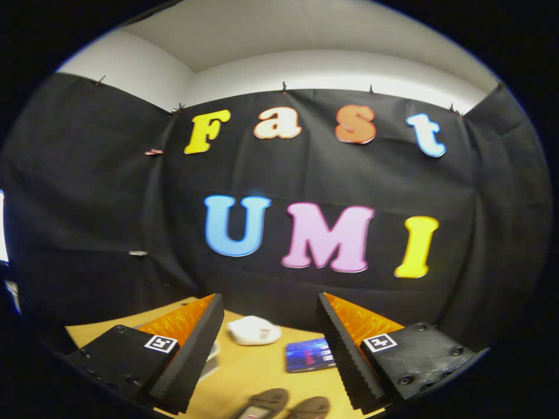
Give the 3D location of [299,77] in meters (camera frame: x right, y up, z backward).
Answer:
(0.126, 0.947, -0.936)

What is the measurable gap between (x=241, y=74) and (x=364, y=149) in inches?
44.76

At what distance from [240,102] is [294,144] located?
524mm

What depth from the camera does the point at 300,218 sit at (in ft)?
2.59

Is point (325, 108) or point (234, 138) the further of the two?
point (234, 138)

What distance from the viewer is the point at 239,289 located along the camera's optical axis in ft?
2.70

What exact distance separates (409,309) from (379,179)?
0.67 m

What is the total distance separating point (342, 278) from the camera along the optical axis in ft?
2.32

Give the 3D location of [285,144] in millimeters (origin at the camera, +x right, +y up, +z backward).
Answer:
(28, 344, -856)

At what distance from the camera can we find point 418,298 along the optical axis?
594mm

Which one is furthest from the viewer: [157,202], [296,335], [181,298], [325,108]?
[157,202]

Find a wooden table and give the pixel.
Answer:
[246, 373]

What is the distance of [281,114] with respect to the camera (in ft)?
2.92

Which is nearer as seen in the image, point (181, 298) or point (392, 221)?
point (392, 221)

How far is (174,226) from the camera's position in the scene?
1012mm

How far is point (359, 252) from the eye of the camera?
0.70 m

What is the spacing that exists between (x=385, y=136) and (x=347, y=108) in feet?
0.80

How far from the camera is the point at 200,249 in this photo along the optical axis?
928mm
